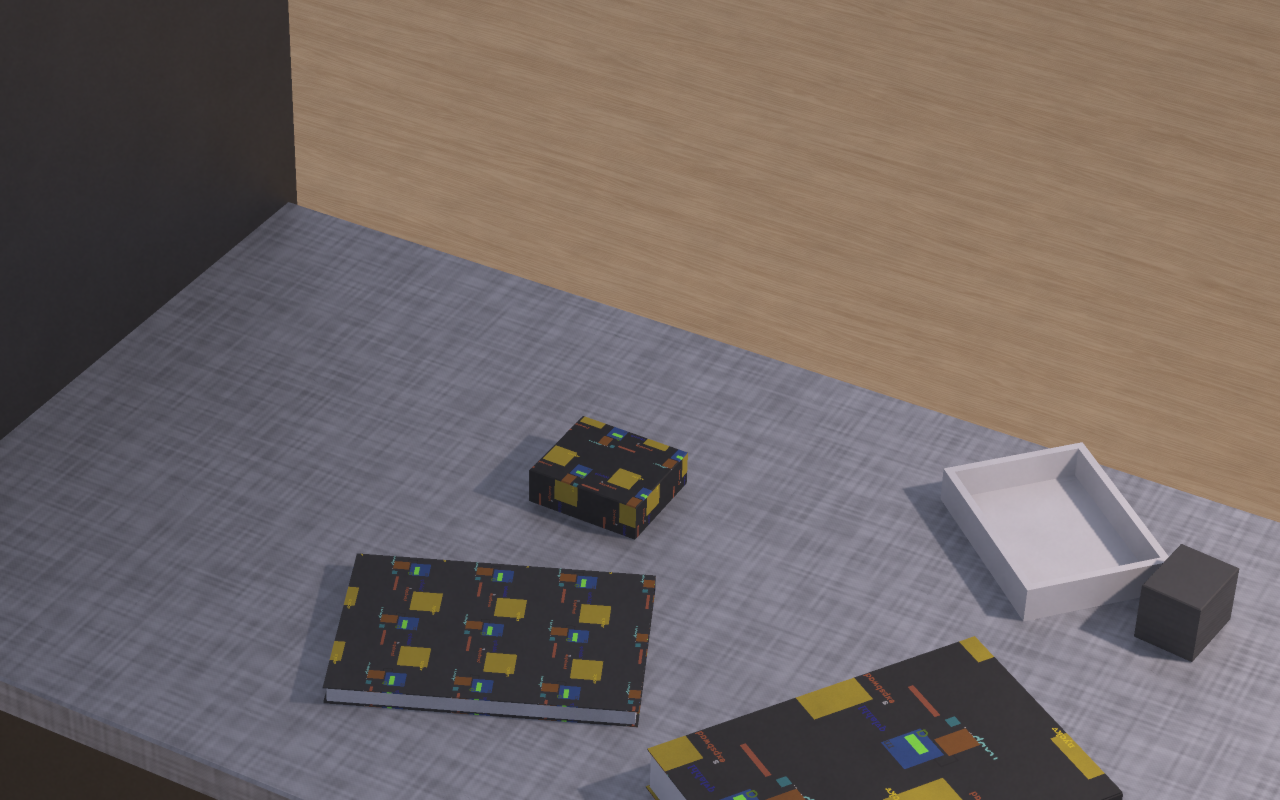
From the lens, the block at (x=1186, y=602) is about 1.99 meters away.
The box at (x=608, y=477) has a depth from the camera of 2.11 meters.
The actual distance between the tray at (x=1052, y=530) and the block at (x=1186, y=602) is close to 0.15 meters.
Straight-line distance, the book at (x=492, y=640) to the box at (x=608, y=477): 0.17 meters.
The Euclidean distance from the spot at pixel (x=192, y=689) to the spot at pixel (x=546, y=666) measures 0.23 meters.
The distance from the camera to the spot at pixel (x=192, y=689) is 1.96 meters.
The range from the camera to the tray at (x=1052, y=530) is 2.12 meters.
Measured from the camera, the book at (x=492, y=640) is 1.99 meters away.
